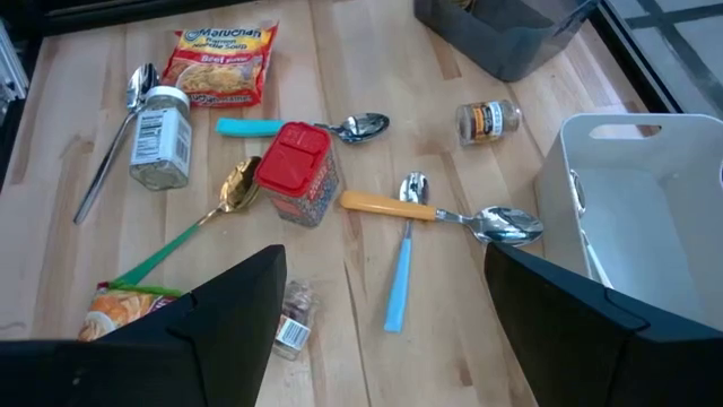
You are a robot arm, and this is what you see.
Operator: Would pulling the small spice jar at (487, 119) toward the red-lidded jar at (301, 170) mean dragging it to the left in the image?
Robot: Yes
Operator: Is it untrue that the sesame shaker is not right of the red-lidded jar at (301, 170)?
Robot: No
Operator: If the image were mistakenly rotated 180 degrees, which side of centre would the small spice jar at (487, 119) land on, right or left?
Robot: Left
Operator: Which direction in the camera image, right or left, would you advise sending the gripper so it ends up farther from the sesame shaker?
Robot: Right
